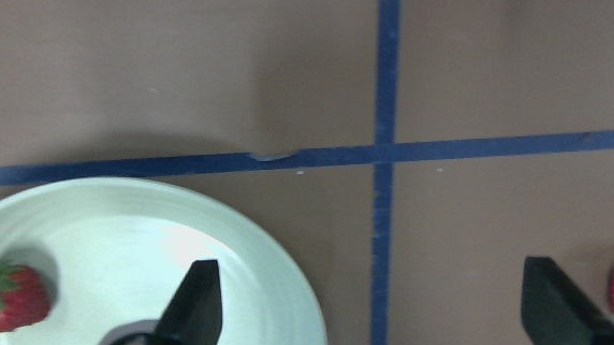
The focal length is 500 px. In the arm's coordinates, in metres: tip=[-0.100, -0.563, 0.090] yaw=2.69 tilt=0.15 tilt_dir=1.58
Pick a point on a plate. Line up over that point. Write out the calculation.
Plate: pixel (114, 242)
Where the gripper would land: (348, 167)
Error right in the picture ≈ -0.114 m
Error up in the picture ≈ -0.032 m
Picture right, in the arm's axes = (cos(yaw), sin(yaw)) = (cos(2.69), sin(2.69)) = (-0.900, 0.436)
Picture up, in the arm's axes = (-sin(yaw), cos(yaw)) = (-0.436, -0.900)
Move = error right × picture right + error up × picture up = -0.114 × (-0.900, 0.436) + (-0.032) × (-0.436, -0.900) = (0.117, -0.021) m
Target = tip + move = (-0.100, -0.563) + (0.117, -0.021) = (0.017, -0.584) m
Distance to move = √(0.117² + (-0.021)²) = 0.119 m
Lined up before the move (within 0.02 m)? 0.119 ≥ 0.02, so no
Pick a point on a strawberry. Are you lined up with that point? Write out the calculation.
Strawberry: pixel (16, 301)
Where the gripper would land: (348, 167)
Error right in the picture ≈ -0.154 m
Error up in the picture ≈ -0.049 m
Picture right, in the arm's axes = (cos(yaw), sin(yaw)) = (cos(2.69), sin(2.69)) = (-0.900, 0.436)
Picture up, in the arm's axes = (-sin(yaw), cos(yaw)) = (-0.436, -0.900)
Move = error right × picture right + error up × picture up = -0.154 × (-0.900, 0.436) + (-0.049) × (-0.436, -0.900) = (0.160, -0.023) m
Target = tip + move = (-0.100, -0.563) + (0.160, -0.023) = (0.060, -0.586) m
Distance to move = √(0.160² + (-0.023)²) = 0.162 m
Lined up (within 0.02 m)? 0.162 ≥ 0.02, so no
